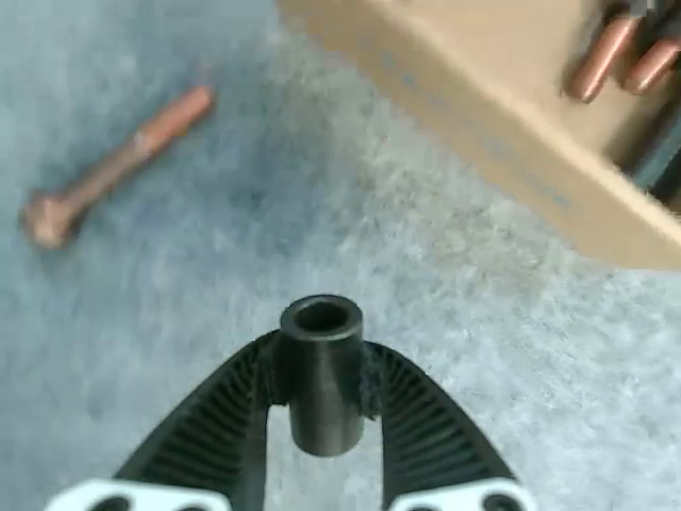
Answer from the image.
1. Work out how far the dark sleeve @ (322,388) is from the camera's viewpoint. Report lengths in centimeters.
11.0 centimeters
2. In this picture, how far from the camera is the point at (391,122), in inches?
6.9 inches
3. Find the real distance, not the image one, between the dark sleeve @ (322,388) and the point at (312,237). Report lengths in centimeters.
7.4 centimeters
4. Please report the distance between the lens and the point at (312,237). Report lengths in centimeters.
17.4 centimeters
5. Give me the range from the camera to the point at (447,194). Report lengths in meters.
0.177 meters
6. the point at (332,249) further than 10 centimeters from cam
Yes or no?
yes
